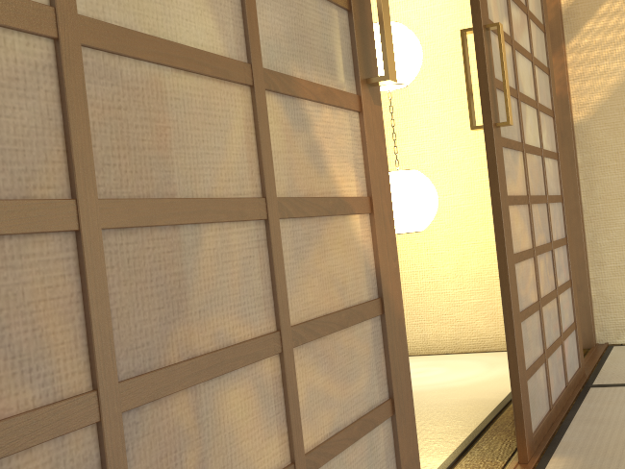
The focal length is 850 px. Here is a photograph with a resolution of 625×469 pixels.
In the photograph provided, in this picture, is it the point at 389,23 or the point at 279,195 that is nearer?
the point at 279,195

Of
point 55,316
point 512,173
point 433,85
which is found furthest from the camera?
point 433,85

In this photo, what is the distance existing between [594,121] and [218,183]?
3.69 m

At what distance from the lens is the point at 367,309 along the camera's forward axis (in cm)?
145

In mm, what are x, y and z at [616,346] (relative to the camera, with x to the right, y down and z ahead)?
(1540, 568, 4211)

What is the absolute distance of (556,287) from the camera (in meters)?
3.20

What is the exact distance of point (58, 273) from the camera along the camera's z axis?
796 millimetres

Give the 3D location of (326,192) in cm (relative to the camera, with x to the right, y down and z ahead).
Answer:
(2, -7, 135)

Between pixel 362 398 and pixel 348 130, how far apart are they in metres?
0.45

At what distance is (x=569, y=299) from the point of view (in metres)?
3.50

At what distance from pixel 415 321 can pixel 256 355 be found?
148 inches

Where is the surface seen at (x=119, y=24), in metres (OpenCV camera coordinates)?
(-0.20, -0.22, 0.91)

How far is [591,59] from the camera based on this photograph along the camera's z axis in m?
4.34

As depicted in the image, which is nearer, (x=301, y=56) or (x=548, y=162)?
(x=301, y=56)

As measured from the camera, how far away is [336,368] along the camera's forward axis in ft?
4.33

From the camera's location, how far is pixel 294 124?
1271 mm

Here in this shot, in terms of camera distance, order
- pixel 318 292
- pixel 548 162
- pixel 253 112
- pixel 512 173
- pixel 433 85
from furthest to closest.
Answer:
pixel 433 85
pixel 548 162
pixel 512 173
pixel 318 292
pixel 253 112

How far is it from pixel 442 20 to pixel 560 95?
793 millimetres

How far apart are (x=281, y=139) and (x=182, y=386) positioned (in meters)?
0.43

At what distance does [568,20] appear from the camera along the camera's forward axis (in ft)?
14.4

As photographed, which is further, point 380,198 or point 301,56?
point 380,198

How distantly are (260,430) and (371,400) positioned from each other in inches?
15.1

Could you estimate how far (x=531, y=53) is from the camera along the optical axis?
3201 mm
